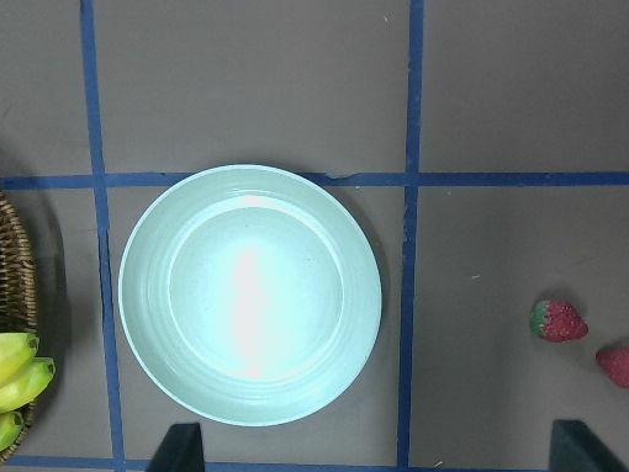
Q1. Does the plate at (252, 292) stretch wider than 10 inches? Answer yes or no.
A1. No.

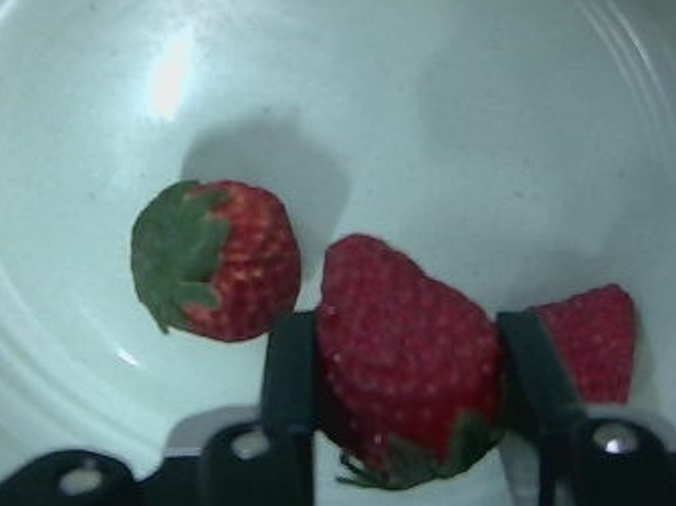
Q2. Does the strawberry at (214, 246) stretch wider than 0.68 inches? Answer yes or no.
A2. Yes.

